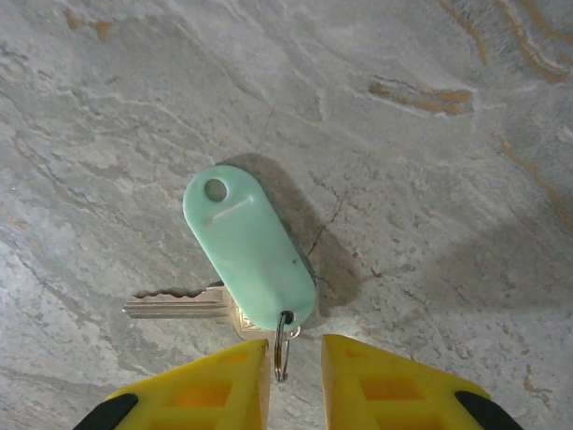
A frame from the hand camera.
From where this photo was taken, how far away is the key near 193,306?
=> 10.8 cm.
How far away does the surface at 565,61 sit from the point where this was shot?
=> It's about 7.8 cm away.
What's the depth of the surface at 488,353 in this frame?
=> Somewhere near 10.1 cm.
From the viewpoint of this shot, is the surface at 196,66 under 12 cm away?
=> Yes.
What is the distance between the camera and the surface at 147,133?
=> 9.4 cm from the camera.
